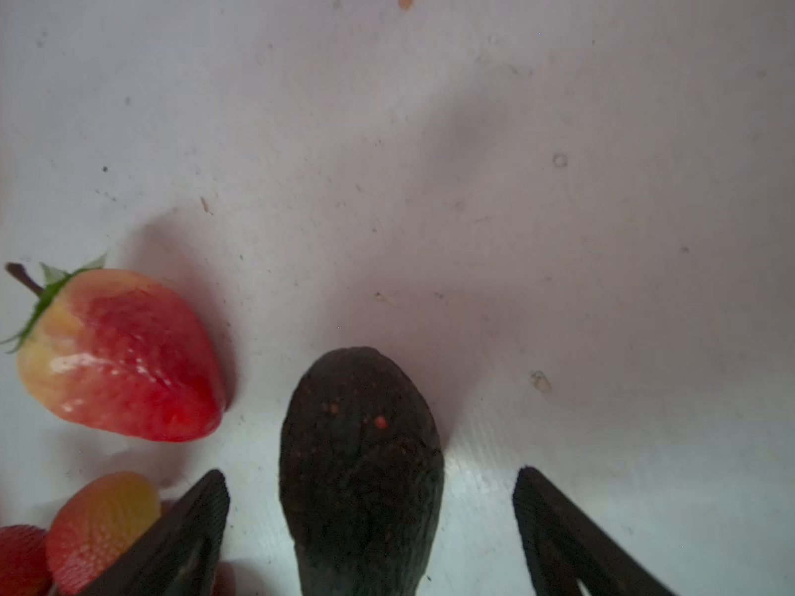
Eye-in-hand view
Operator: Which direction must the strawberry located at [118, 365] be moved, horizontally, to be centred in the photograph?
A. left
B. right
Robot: B
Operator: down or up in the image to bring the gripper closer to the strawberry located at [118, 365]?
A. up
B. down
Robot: A
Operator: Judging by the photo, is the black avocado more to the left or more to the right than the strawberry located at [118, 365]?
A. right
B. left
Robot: A
